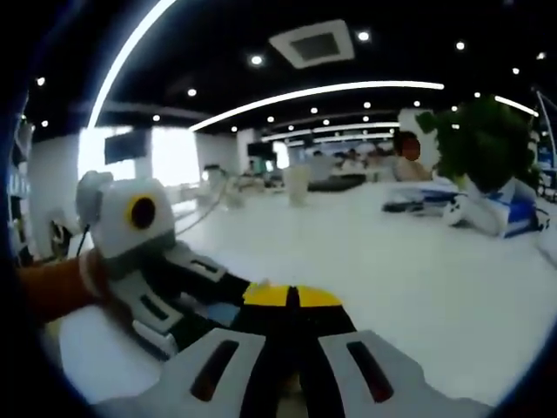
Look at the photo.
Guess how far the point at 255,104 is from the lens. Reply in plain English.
The point at 255,104 sits 422.9 centimeters from the camera.

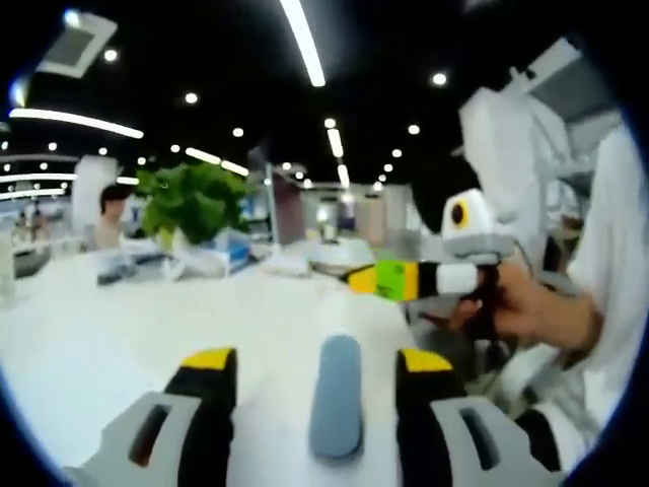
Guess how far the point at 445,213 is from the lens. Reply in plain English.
The point at 445,213 sits 21.5 centimeters from the camera.

